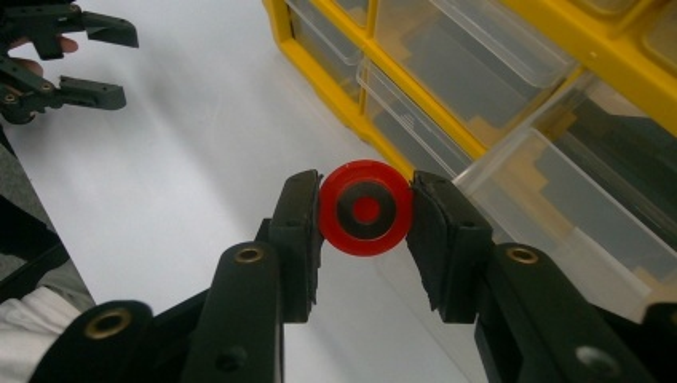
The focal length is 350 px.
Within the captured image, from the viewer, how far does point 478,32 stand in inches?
6.05

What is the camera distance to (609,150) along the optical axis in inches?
8.11

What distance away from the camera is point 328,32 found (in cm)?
27.5

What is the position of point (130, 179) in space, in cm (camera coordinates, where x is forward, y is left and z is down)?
(33.5, 20.2, -1.1)

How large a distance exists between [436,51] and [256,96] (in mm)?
225

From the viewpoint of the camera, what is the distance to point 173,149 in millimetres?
347

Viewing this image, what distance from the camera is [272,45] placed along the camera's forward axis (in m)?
0.394

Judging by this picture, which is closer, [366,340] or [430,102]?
[430,102]

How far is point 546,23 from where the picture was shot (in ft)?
0.434

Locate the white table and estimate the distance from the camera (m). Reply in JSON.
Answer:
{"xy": [182, 160], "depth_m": 0.343}

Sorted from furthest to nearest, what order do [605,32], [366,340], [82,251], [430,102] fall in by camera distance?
[82,251]
[366,340]
[430,102]
[605,32]

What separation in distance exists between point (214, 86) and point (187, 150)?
0.079 metres

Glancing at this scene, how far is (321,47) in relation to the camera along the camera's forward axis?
0.324 m

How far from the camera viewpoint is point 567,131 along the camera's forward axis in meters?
0.217

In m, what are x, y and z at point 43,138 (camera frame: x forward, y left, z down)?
(0.351, 0.300, -0.054)

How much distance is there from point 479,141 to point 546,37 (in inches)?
3.25

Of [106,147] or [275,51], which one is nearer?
[106,147]

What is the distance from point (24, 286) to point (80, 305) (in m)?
0.160

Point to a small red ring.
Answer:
[366,209]
